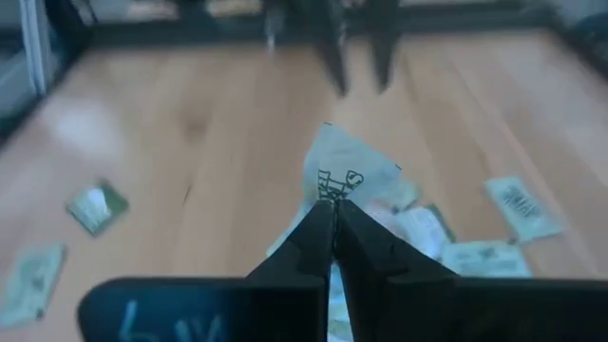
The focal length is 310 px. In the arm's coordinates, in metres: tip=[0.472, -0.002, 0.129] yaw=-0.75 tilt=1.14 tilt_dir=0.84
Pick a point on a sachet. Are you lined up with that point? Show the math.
Sachet: pixel (344, 170)
Going straight down, the gripper lands at: (329, 320)
Error right in the image ~ 0.005 m
Error up in the image ~ 0.013 m
Image right, in the arm's axes = (cos(yaw), sin(yaw)) = (cos(-0.75), sin(-0.75)) = (0.732, -0.682)
Image up, in the arm's axes = (-sin(yaw), cos(yaw)) = (0.682, 0.732)
Move = error right * image right + error up * image up = 0.005 * (0.732, -0.682) + 0.013 * (0.682, 0.732) = (0.013, 0.006) m
New position = tip + move = (0.472, -0.002) + (0.013, 0.006) = (0.485, 0.004) m
Length of the move = sqrt(0.013**2 + 0.006**2) = 0.014 m
Lined up (within 0.02 m)? 0.014 < 0.02, so yes
